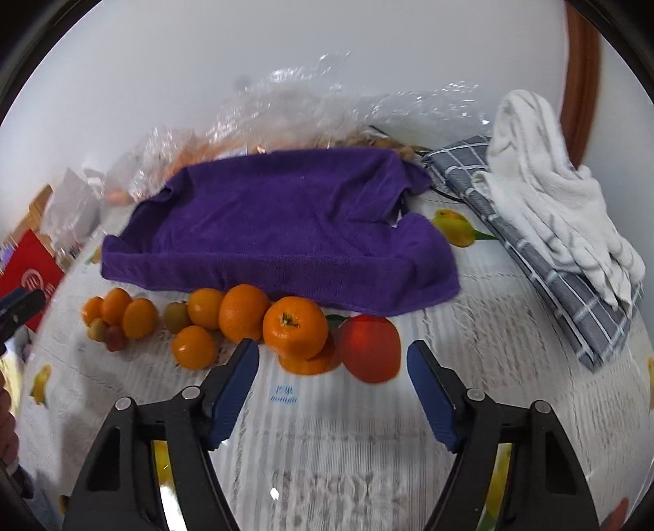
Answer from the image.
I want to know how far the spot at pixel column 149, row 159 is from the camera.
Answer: Its depth is about 32.0 centimeters.
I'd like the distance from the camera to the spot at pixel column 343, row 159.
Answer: Depth: 29.7 centimeters.
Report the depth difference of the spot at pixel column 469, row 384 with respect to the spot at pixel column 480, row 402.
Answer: Roughly 7.3 centimeters farther from the camera.
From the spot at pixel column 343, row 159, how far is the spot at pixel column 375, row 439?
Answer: Just about 30.0 centimeters.
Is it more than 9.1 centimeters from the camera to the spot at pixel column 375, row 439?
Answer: yes
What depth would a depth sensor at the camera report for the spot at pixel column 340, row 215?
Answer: Estimated at 24.8 centimeters.
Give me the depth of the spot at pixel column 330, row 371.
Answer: Looks like 15.6 centimeters.
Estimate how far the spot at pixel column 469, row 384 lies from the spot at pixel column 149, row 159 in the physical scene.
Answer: That's roughly 52.4 centimeters.
